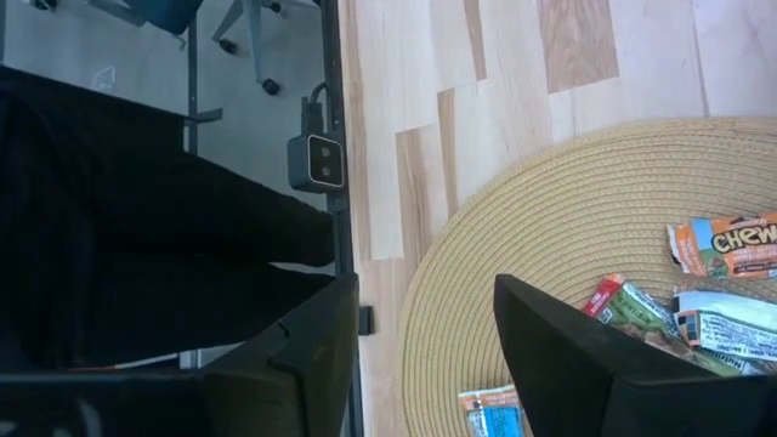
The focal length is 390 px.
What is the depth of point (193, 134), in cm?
188.5
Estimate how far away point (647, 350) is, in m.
0.064
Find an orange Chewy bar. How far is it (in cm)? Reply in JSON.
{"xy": [724, 248], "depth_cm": 21.3}
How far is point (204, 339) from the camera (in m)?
0.688
